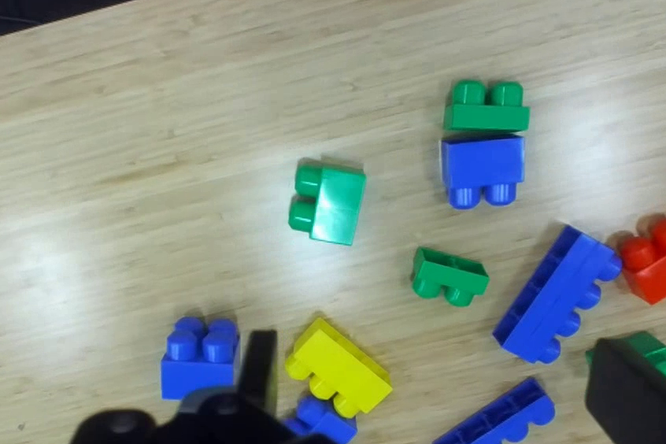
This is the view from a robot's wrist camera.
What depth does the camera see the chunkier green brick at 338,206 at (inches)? Approximately 19.3in
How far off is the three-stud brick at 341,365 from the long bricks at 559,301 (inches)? Approximately 8.2in
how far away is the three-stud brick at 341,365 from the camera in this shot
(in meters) Approximately 0.543m
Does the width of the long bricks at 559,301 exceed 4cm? Yes
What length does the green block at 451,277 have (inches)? Approximately 2.7in
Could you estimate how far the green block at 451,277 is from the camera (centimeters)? Approximately 51.4cm
